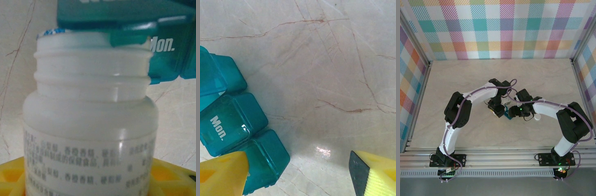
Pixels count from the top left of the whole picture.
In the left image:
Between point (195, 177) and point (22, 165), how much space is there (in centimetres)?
7.1

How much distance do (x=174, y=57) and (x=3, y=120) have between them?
0.112 meters

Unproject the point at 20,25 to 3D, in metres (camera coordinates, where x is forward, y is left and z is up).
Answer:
(0.078, 0.040, 0.037)

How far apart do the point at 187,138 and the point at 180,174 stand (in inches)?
3.98

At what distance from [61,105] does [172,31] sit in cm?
5.8

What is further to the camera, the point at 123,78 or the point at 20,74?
the point at 20,74

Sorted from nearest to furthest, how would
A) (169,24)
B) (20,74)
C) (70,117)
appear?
(70,117), (169,24), (20,74)

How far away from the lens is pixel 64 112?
0.153 ft

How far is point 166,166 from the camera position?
71mm

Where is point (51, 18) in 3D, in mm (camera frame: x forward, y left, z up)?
(80, 23, 41)

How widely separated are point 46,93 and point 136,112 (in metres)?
0.029

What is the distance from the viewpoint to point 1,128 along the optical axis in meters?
0.111

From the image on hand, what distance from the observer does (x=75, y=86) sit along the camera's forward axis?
47 millimetres

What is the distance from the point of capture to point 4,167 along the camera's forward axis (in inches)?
2.58

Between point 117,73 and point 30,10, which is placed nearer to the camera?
point 117,73

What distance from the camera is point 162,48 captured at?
2.96 inches

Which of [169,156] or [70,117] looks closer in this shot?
[70,117]

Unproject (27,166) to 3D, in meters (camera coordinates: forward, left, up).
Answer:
(0.056, 0.026, -0.025)

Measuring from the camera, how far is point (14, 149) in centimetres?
12.4

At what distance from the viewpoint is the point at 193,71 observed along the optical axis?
8.5cm

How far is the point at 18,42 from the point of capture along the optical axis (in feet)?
0.270

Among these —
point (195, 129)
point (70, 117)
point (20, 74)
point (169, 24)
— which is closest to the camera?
point (70, 117)
